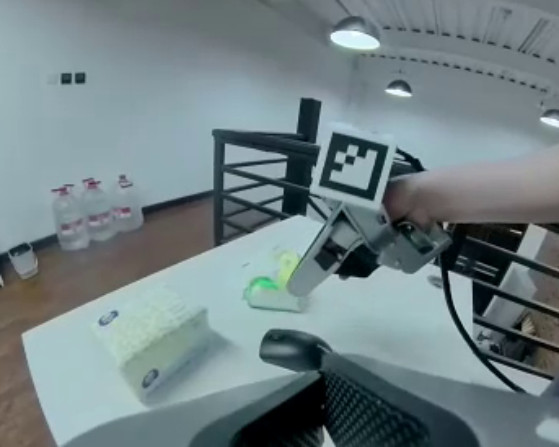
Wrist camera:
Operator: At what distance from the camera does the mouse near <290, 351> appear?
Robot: I'd say 0.3 m.
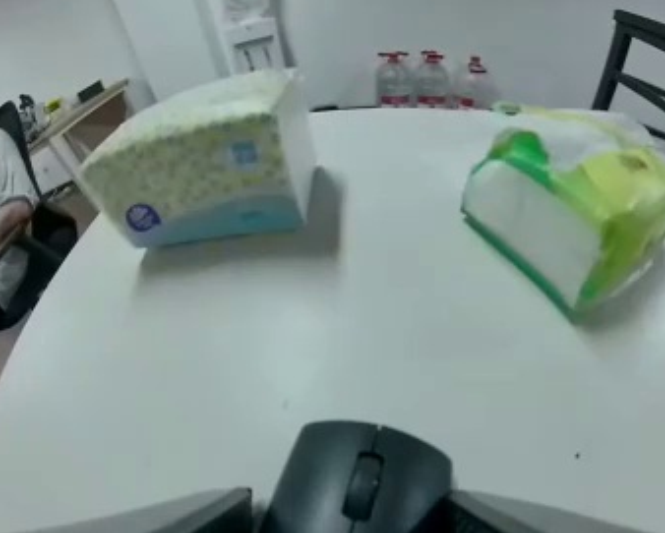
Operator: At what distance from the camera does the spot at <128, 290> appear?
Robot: I'd say 0.2 m.
